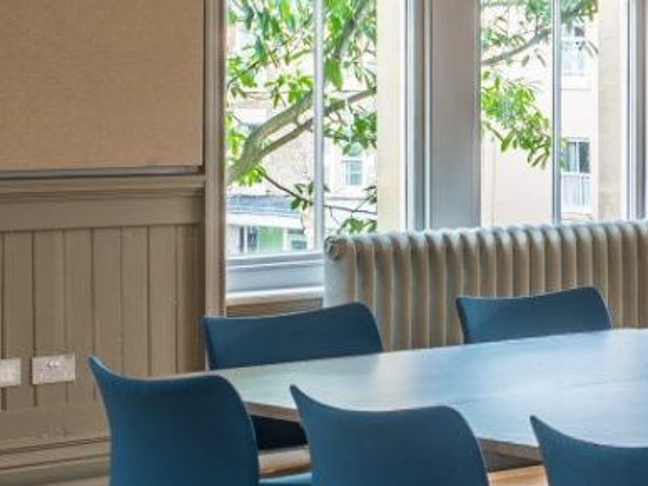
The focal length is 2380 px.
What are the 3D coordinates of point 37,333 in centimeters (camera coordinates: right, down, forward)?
(-85, 27, 761)

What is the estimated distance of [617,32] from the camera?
29.7 feet

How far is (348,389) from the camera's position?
17.1 ft

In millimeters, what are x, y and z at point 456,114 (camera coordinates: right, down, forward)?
(467, -455, 8543)

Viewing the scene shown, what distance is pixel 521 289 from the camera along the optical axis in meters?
8.47

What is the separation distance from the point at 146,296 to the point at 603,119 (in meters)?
2.10

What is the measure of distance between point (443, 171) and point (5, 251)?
172cm

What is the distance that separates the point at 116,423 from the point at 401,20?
383 cm

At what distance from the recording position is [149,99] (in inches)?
304

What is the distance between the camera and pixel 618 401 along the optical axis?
491cm

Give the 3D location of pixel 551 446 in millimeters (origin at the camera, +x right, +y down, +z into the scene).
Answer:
(365, 330, 3875)

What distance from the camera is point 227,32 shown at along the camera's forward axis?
8.05 metres

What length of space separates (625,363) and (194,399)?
4.35 feet

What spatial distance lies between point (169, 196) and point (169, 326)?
422 millimetres

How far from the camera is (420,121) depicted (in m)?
8.49

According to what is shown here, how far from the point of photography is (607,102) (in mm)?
9049

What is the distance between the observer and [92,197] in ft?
25.1
